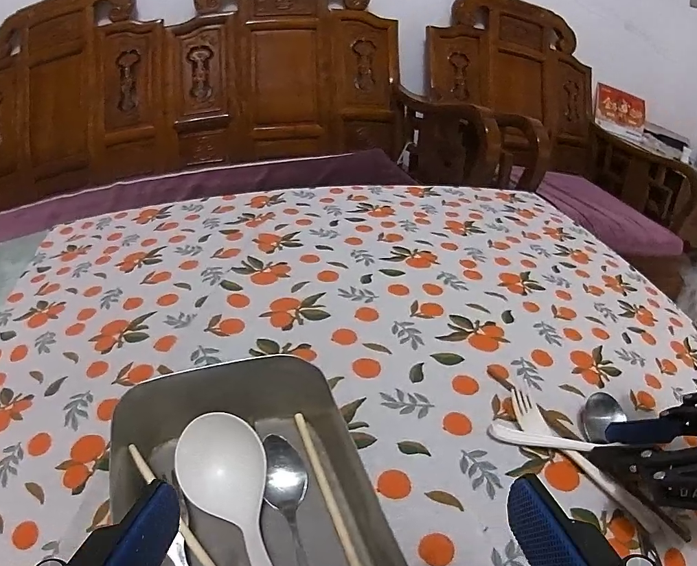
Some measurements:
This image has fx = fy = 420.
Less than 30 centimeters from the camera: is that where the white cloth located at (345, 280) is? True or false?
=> false
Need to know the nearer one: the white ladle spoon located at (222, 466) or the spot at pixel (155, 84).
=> The white ladle spoon located at (222, 466) is the nearer one.
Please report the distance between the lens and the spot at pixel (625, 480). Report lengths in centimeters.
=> 22.5 centimeters or so.
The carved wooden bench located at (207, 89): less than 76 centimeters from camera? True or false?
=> false
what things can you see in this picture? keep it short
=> utensils, a metal tray, a patterned tablecloth, carved wooden seats with cushions, part of a gripper
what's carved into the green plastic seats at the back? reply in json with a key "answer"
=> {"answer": "the seats at the back aren't green plastic, they're brown wood, with decorative scroll-like carvings on the backs"}
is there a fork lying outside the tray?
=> yes, on the right
